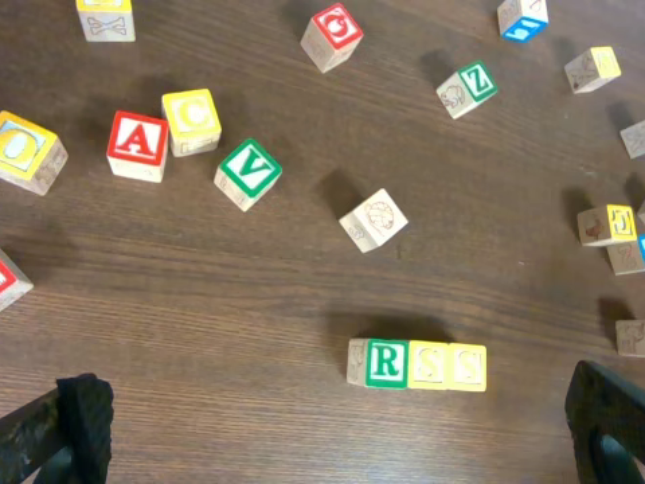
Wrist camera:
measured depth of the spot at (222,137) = 31 cm
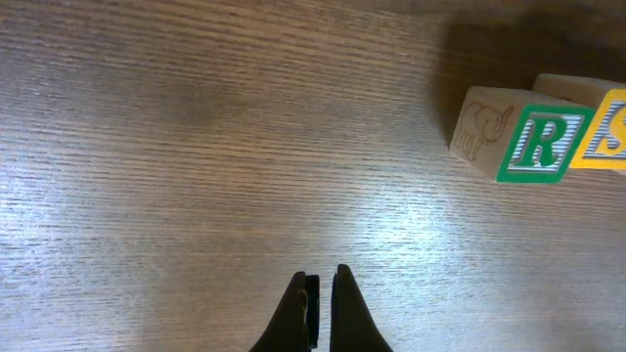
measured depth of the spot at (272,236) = 15 cm
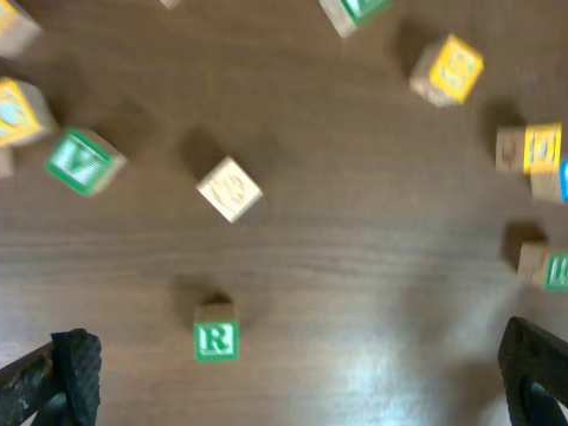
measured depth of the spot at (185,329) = 30 cm
